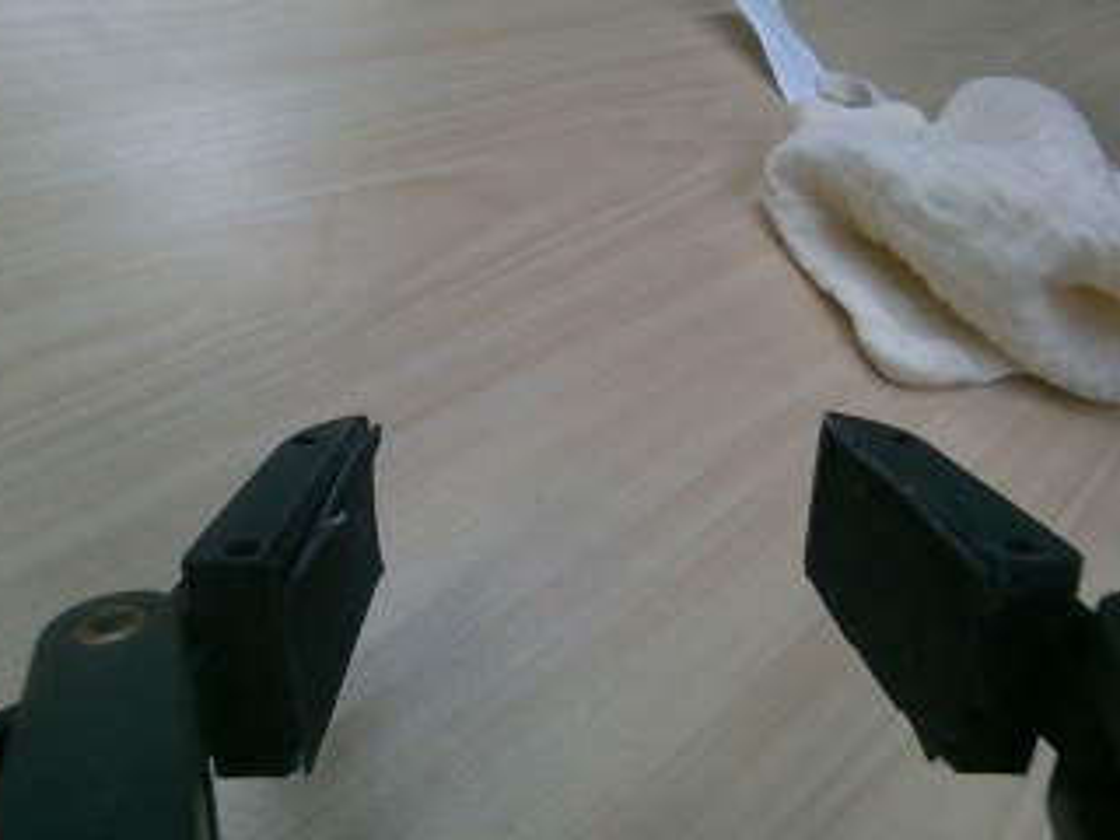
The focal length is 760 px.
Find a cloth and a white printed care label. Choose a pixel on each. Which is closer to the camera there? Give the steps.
Cloth: at (1009, 257), depth: about 20.6 cm
White printed care label: at (796, 68), depth: about 31.2 cm
Compare the depths: 20.6 < 31.2
Answer: cloth
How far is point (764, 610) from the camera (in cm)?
15.7
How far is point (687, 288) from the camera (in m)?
0.21
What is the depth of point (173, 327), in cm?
16.6
